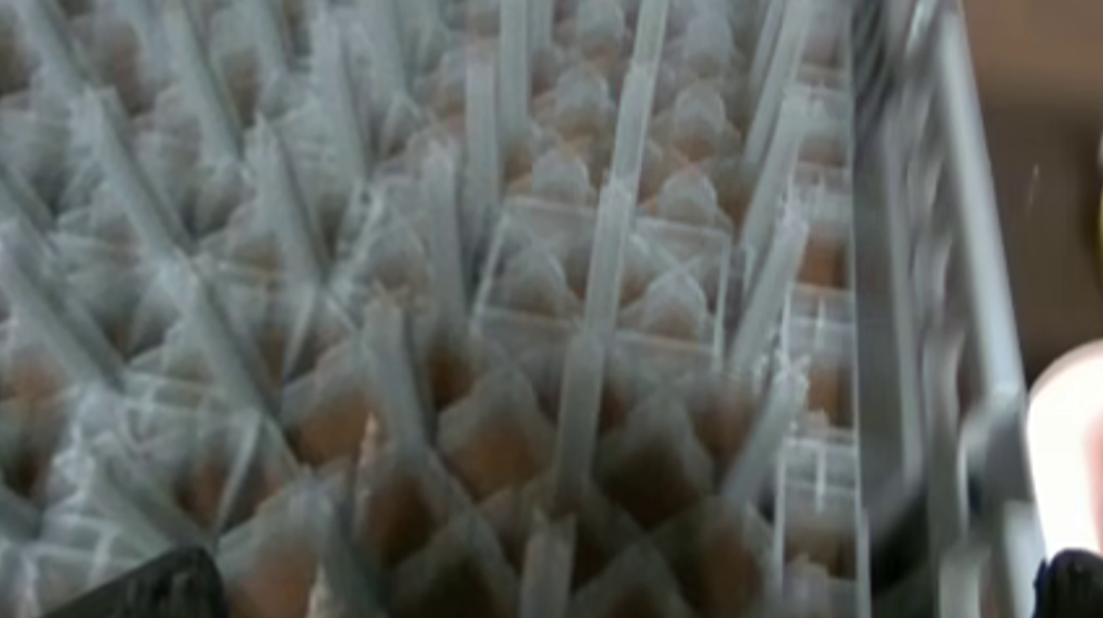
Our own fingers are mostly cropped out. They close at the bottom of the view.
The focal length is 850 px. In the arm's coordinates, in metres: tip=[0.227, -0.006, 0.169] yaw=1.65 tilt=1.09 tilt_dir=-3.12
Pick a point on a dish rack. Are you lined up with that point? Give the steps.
Dish rack: at (392, 222)
Spot straight below the gripper: below the image
Error right in the image ≈ -0.074 m
Error up in the image ≈ 0.191 m
Image right, in the arm's axes = (cos(yaw), sin(yaw)) = (cos(1.65), sin(1.65)) = (-0.079, 0.997)
Image up, in the arm's axes = (-sin(yaw), cos(yaw)) = (-0.997, -0.079)
Move = error right × image right + error up × image up = -0.074 × (-0.079, 0.997) + 0.191 × (-0.997, -0.079) = (-0.185, -0.089) m
Goal = tip + move = (0.227, -0.006) + (-0.185, -0.089) = (0.042, -0.095) m
Length of the move = √((-0.185)² + (-0.089)²) = 0.205 m
Lined up (within 0.02 m)? 0.205 ≥ 0.02, so no
